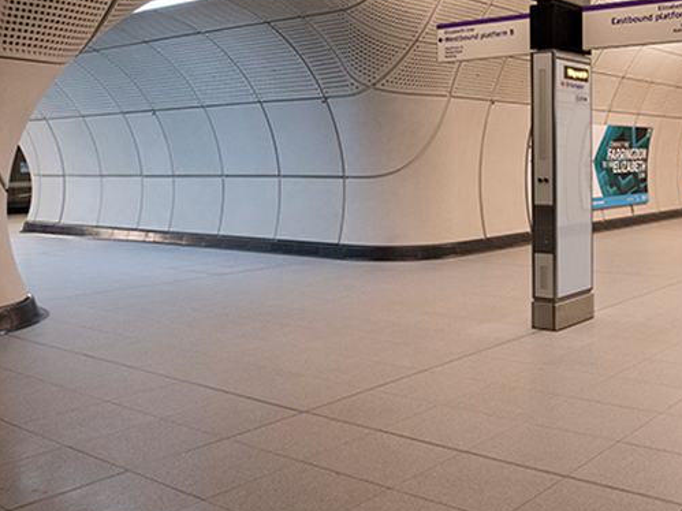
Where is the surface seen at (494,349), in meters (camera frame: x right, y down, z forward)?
(1.36, 0.82, 8.04)

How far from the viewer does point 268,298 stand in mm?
10961

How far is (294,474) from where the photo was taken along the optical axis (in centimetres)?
488

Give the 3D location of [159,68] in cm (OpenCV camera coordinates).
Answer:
(-349, -357, 1642)

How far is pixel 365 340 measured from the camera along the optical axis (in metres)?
8.40

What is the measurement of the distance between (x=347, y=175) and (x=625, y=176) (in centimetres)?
985

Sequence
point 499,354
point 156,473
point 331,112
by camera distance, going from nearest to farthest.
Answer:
point 156,473
point 499,354
point 331,112

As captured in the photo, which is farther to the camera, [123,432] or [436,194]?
[436,194]

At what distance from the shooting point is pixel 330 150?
1519 cm

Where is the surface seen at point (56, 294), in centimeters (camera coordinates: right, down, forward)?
(-370, 49, 1139)

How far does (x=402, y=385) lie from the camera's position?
6.77 meters

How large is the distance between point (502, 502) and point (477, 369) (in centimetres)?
281

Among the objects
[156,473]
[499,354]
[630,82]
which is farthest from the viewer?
[630,82]

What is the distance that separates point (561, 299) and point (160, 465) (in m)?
5.06

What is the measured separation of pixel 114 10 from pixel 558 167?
16.4 feet

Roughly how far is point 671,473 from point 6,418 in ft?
13.5

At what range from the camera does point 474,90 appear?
15592 millimetres

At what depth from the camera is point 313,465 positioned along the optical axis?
5032 millimetres

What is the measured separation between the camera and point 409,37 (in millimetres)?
13437

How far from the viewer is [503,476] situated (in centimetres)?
487

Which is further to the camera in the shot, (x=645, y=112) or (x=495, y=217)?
(x=645, y=112)

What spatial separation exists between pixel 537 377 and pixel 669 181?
1964 cm

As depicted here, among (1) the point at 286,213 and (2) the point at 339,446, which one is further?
(1) the point at 286,213
